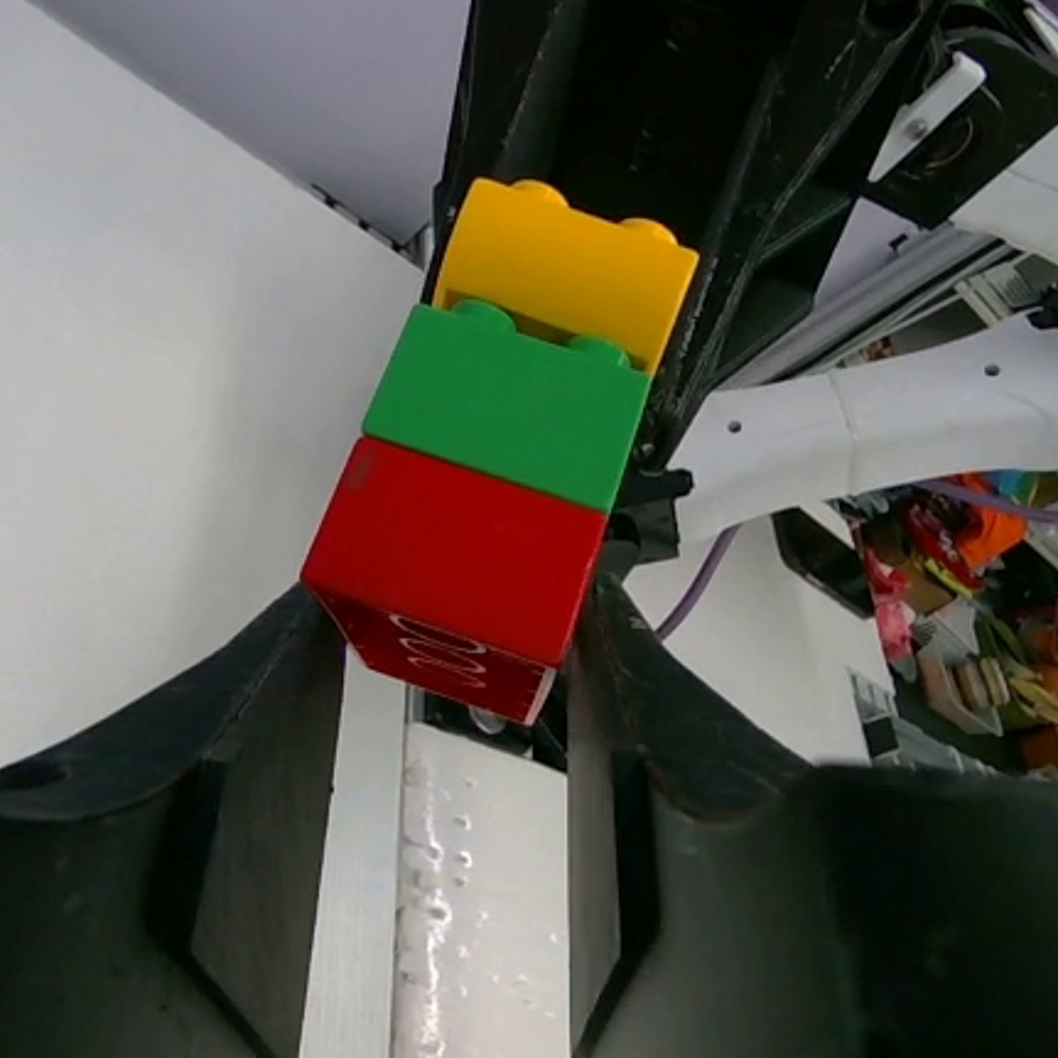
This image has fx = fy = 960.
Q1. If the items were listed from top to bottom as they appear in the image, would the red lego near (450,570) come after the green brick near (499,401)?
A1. yes

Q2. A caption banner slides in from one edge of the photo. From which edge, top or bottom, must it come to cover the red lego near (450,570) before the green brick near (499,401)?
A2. bottom

